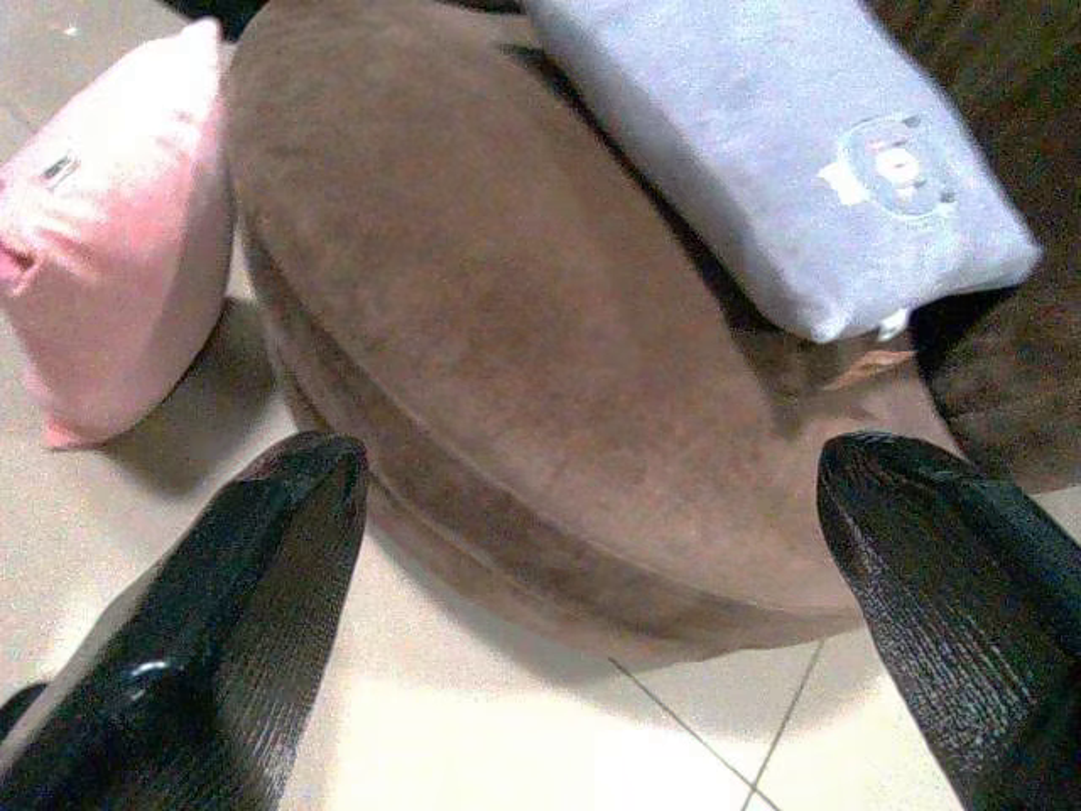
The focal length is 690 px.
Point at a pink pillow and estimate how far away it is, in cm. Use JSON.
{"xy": [119, 235], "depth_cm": 49.5}
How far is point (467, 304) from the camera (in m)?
0.442
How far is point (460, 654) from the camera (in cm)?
68.9
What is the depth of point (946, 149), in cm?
41.2
